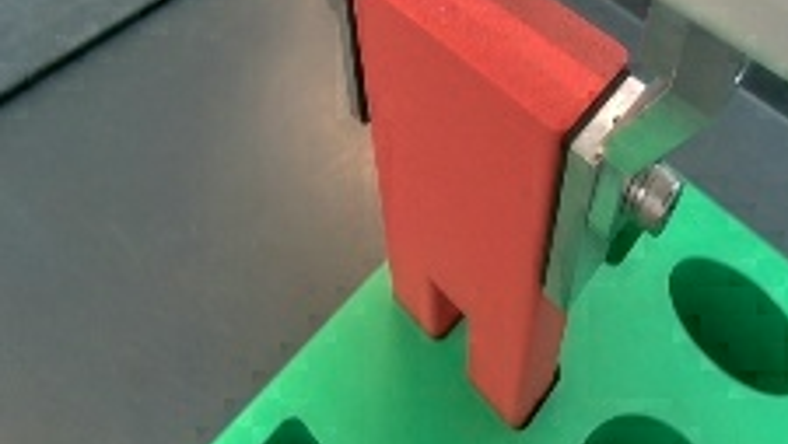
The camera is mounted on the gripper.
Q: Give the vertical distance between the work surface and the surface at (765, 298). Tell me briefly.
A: The surface at (765, 298) is 4.8 centimetres above the work surface.
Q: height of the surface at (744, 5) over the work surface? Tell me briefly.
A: Relative to the work surface, the height of the surface at (744, 5) is 19.0 centimetres.
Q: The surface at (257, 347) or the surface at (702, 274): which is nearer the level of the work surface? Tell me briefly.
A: Of the surface at (257, 347) and the surface at (702, 274), the surface at (257, 347) is lower.
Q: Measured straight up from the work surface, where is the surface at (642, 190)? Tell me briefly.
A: The surface at (642, 190) is 15.0 centimetres above the work surface.
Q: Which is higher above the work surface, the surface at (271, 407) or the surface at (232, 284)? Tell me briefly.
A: The one that's higher is the surface at (271, 407).
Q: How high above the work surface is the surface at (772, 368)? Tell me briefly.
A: Relative to the work surface, the height of the surface at (772, 368) is 3.1 centimetres.
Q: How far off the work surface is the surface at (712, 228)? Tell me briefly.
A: The surface at (712, 228) is 5.0 centimetres above the work surface.
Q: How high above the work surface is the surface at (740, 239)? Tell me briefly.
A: Relative to the work surface, the height of the surface at (740, 239) is 5.0 centimetres.
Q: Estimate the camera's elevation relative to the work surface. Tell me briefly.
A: The lens's height over the work surface is 23.0 centimetres.
